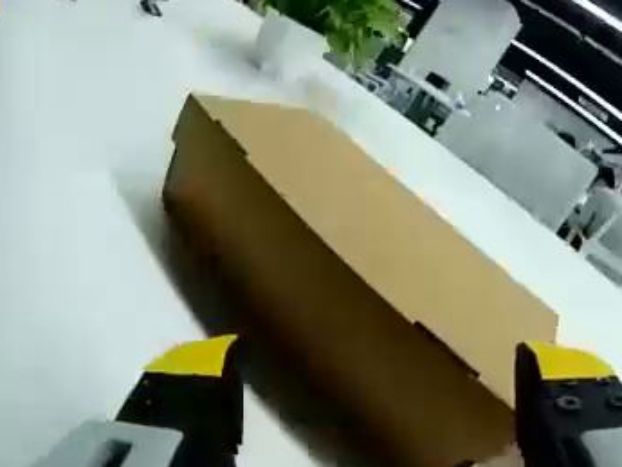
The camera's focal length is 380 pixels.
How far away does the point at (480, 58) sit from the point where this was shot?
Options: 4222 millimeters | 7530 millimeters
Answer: 4222 millimeters
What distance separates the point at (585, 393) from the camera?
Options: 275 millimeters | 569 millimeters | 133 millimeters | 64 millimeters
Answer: 64 millimeters
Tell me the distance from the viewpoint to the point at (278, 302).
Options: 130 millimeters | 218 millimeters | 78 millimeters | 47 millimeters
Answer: 218 millimeters
